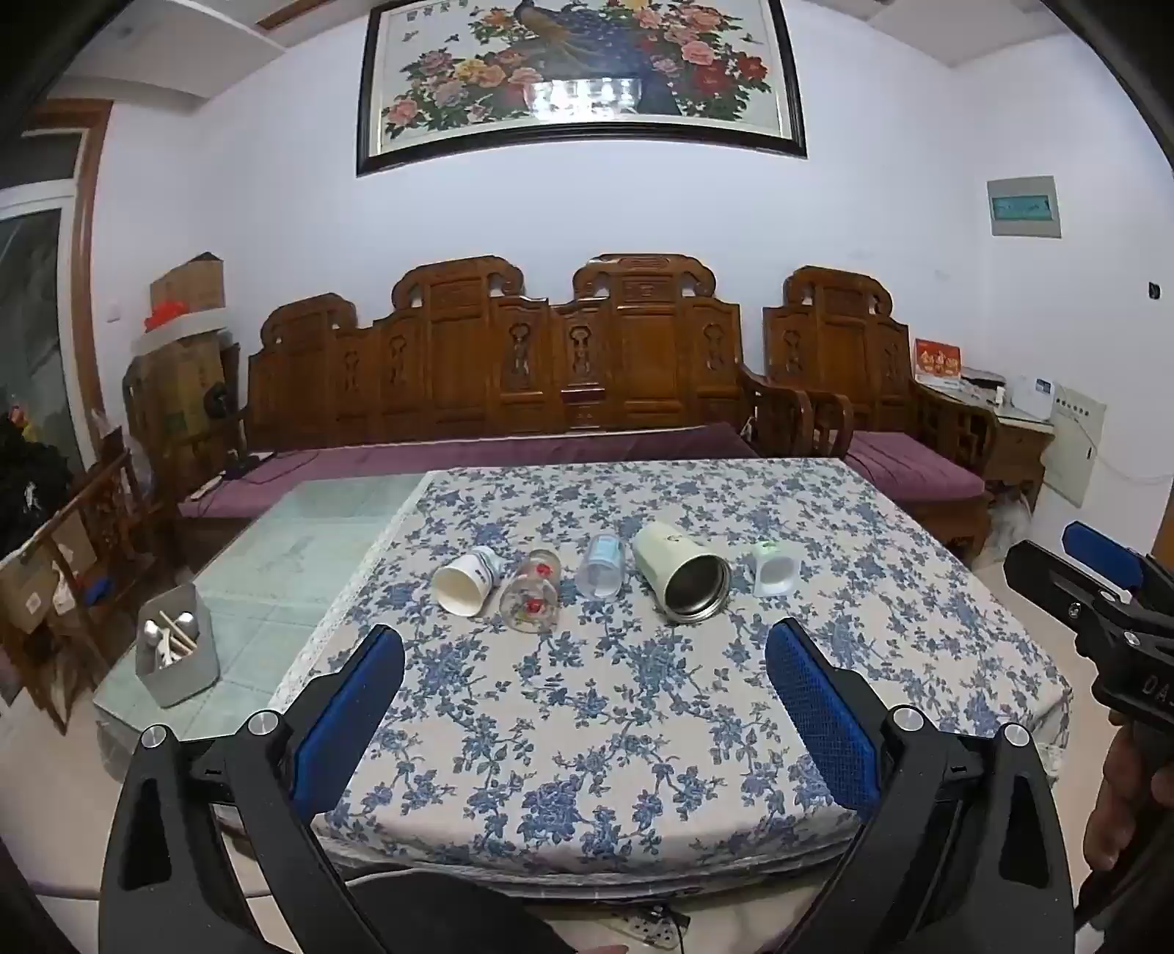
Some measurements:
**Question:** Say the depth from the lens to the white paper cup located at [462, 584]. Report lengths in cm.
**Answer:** Close to 53.3 centimeters.

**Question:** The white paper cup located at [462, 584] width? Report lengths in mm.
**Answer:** Maybe 62 millimeters.

